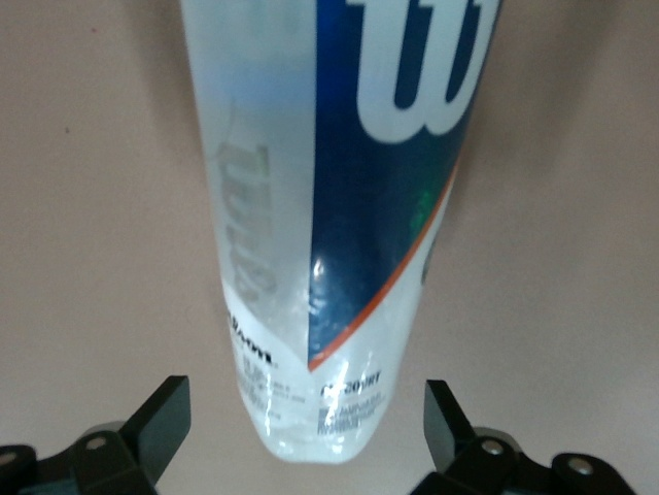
**How far does the blue Wilson label at (330,206) sit to either side of the jaws, in cm?**
1.0 centimetres right

